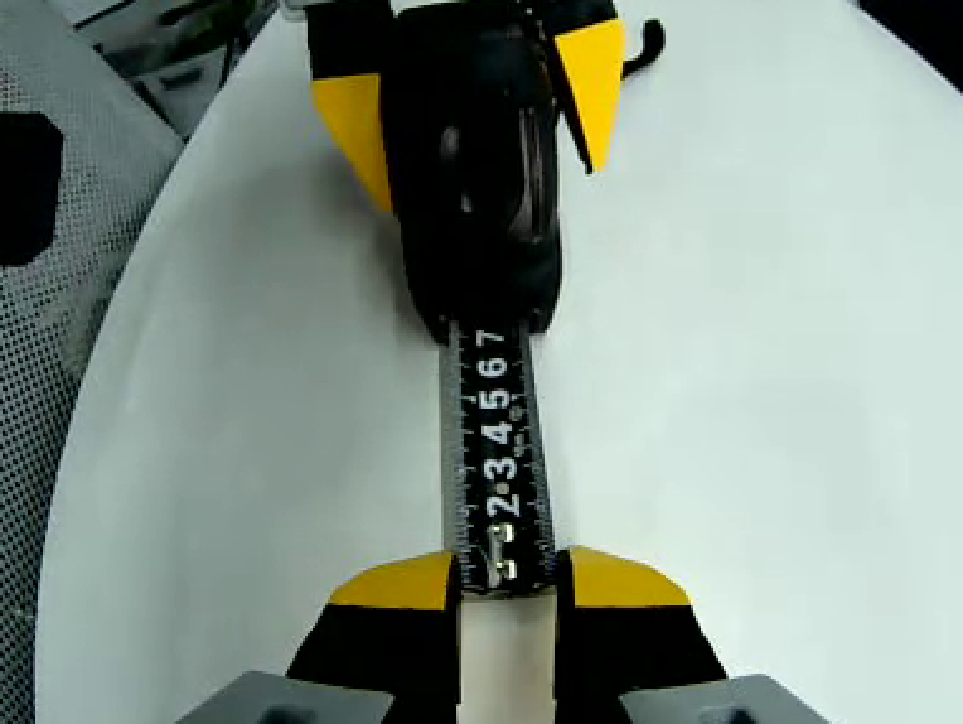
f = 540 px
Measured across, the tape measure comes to 2.4 centimeters.
